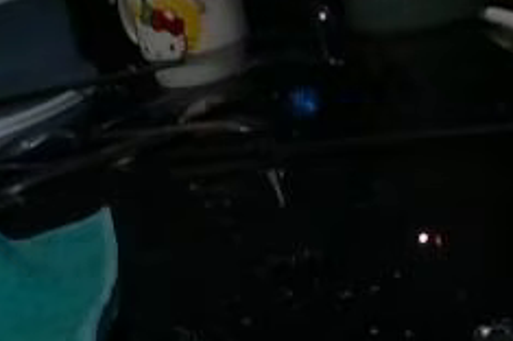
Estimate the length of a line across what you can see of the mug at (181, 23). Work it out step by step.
True span ≈ 9.0 cm
Opposite edges: (127, 34), (243, 12)
Span in the image = sqrt((243 - 127)^2 + (34 - 12)^2) = 118 px
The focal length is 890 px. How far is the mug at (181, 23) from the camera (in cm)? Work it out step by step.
Depth = focal length * true span / span in the image = 890 * 9.0 / 118 = 67.9 cm
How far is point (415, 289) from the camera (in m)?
0.32
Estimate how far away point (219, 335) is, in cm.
32.4
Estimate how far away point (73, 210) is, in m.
0.47
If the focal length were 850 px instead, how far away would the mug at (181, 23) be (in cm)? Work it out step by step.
Depth = focal length * true span / span in the image = 850 * 9.0 / 118 = 64.8 cm
